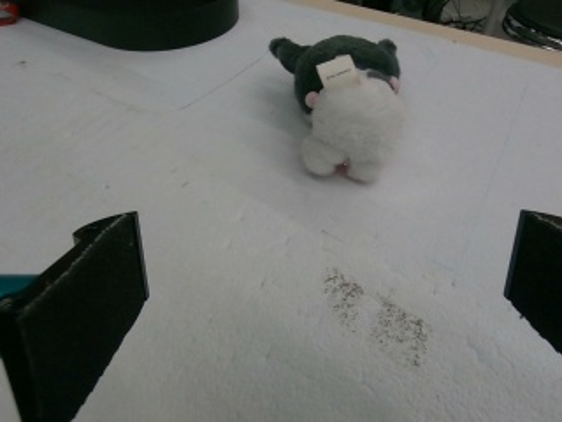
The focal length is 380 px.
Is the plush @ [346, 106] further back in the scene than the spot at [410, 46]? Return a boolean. False
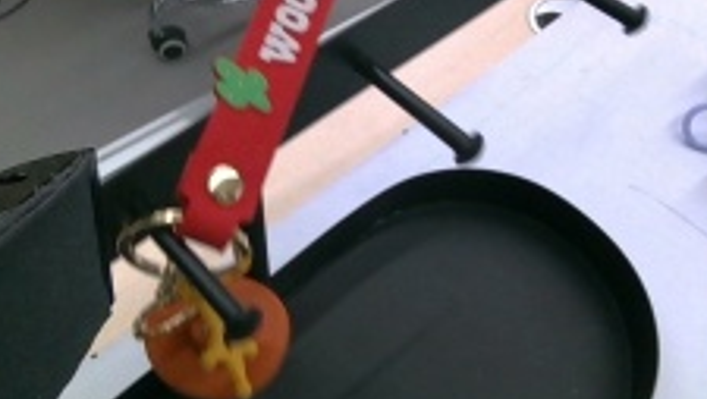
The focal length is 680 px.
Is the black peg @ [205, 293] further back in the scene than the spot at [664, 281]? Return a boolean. False
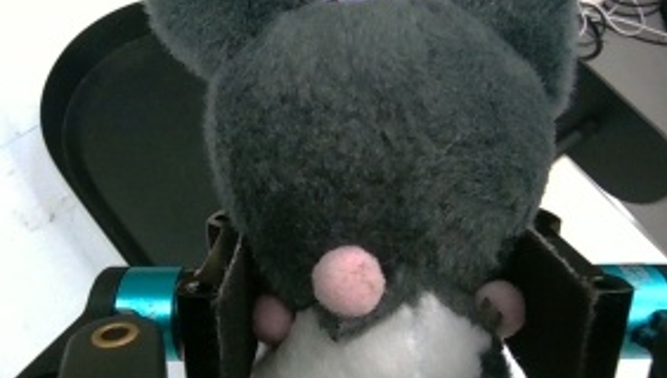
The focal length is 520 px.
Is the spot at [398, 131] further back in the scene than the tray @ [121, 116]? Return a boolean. False
